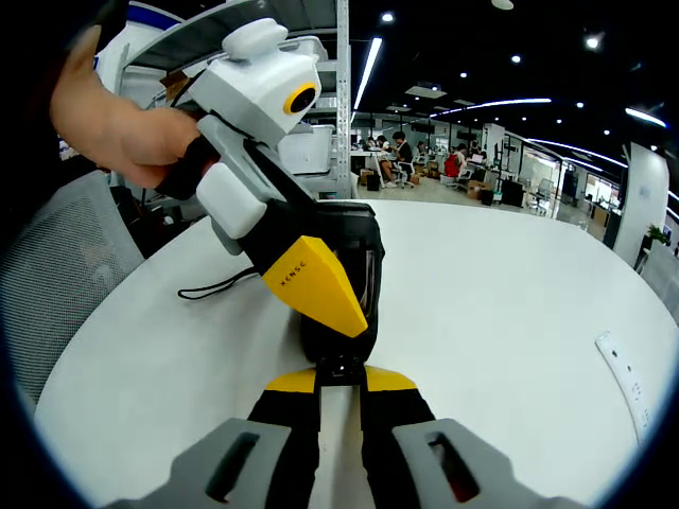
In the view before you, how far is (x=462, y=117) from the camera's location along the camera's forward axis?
15.148 ft

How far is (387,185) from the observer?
13.391 feet

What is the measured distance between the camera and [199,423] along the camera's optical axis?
0.082 m

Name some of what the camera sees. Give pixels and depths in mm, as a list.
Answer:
- blade [340,367]: 113 mm

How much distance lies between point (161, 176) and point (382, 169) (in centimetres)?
434.1

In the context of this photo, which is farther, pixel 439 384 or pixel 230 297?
pixel 230 297

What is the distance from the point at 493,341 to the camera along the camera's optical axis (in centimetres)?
13.5

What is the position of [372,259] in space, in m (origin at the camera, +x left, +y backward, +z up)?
(-0.015, -0.113, 0.002)

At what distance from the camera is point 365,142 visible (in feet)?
15.109

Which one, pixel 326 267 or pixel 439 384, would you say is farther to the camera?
pixel 439 384

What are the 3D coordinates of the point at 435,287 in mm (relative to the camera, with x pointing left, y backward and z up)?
(-87, -199, -24)

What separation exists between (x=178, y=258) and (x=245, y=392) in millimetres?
242

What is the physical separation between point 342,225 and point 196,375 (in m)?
0.133

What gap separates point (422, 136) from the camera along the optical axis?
16.392ft

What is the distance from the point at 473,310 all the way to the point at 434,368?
0.248 ft

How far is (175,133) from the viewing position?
8.5 centimetres

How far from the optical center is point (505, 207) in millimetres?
3454

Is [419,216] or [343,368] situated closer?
[343,368]
